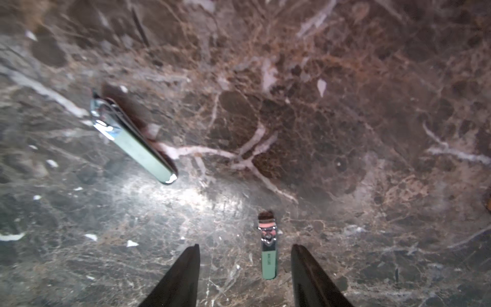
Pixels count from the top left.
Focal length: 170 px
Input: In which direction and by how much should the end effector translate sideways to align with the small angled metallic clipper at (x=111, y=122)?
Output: Left 7.1 centimeters
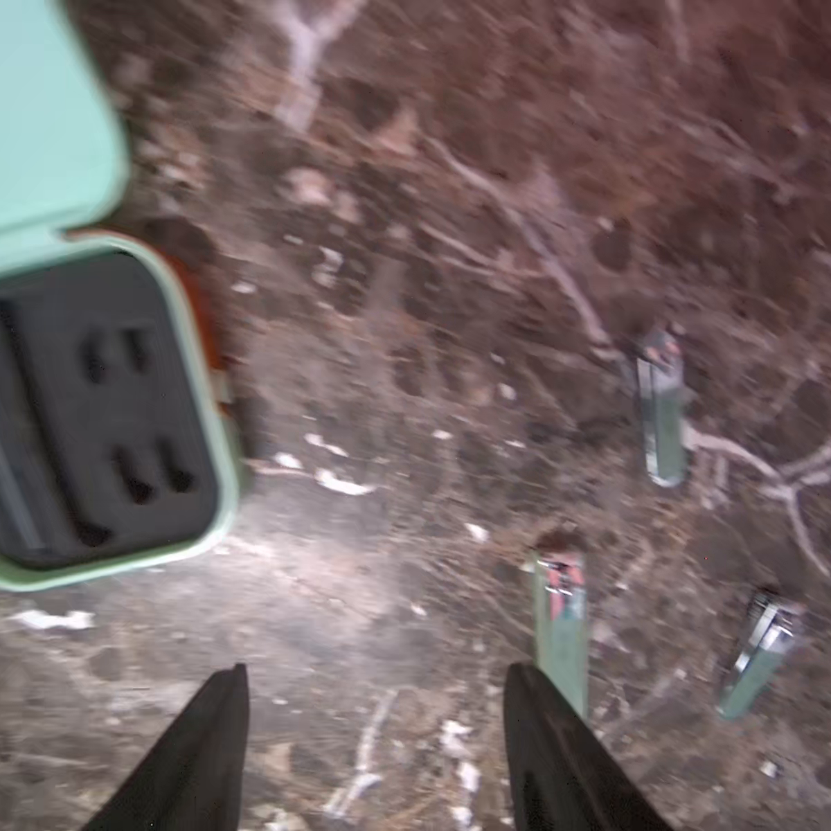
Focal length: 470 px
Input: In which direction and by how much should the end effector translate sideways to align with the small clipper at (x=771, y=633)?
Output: Right 17.0 centimeters
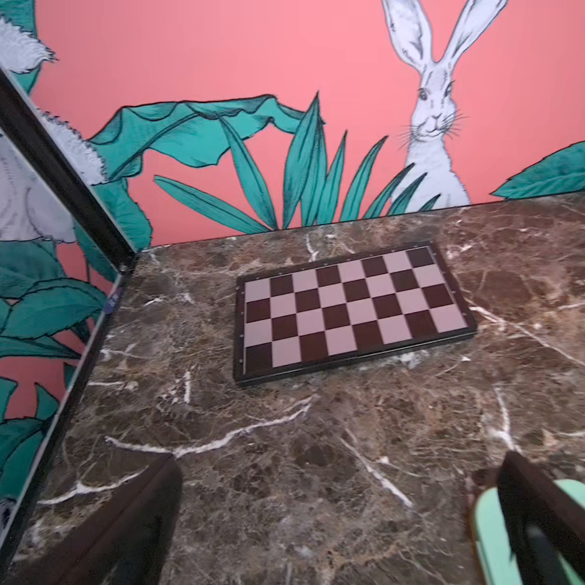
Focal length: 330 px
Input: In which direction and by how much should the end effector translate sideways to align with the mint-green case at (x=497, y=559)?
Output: Right 12.5 centimeters
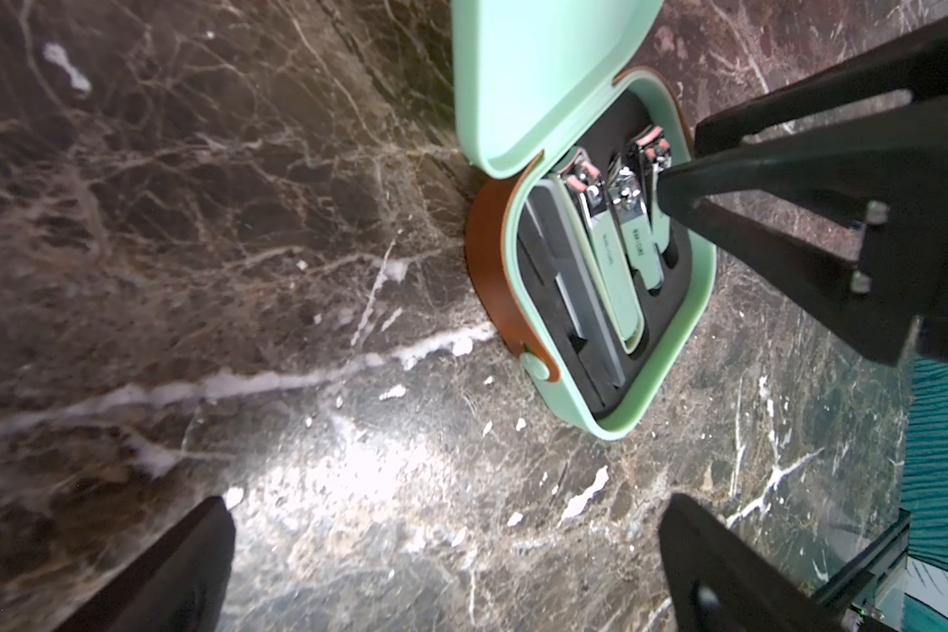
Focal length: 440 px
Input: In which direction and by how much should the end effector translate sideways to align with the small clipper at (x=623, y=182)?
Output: Right 6.6 centimeters
